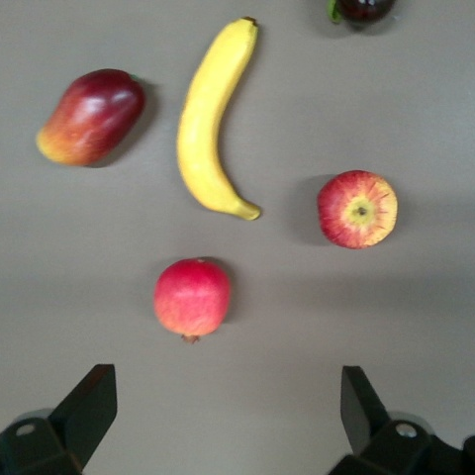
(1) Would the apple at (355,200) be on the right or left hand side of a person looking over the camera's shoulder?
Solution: right
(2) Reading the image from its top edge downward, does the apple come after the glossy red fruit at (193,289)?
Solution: no
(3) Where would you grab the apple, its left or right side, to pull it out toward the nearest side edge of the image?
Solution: right
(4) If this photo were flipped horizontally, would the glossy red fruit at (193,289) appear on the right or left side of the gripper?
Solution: right
